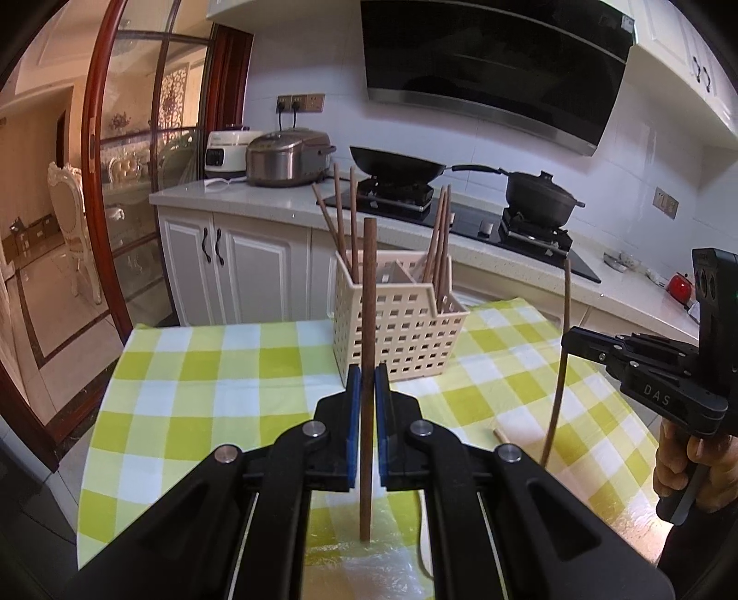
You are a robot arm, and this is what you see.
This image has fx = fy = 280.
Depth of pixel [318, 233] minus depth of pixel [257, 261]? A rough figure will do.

Roughly -0.12 m.

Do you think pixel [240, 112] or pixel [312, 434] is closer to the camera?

Should be pixel [312, 434].

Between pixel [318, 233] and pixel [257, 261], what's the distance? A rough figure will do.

Just about 0.25 m.

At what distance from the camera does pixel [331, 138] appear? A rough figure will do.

That's 1.12 m.

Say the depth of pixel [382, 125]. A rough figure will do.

1.03 m, roughly.

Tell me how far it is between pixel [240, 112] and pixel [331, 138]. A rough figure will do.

0.58 m

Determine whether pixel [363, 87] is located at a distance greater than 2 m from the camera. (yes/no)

no

